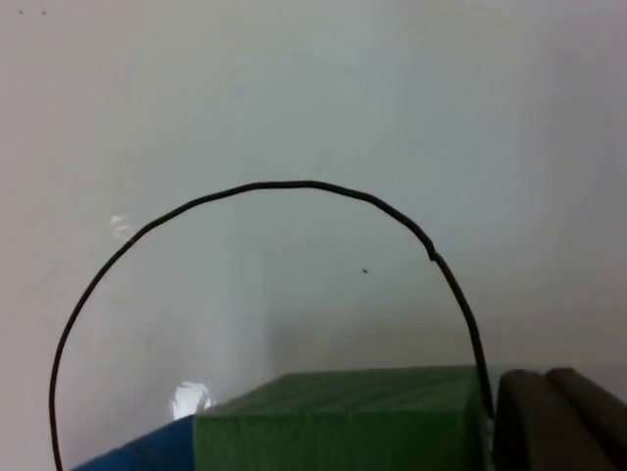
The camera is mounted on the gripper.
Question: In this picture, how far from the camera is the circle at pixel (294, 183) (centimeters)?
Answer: about 16.4 cm

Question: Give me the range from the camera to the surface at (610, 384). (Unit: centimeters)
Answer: about 13.7 cm

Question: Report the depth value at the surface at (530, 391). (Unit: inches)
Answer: about 4.2 in

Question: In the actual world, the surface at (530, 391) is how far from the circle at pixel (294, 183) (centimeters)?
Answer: about 8.4 cm

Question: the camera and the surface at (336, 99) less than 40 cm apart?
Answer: yes

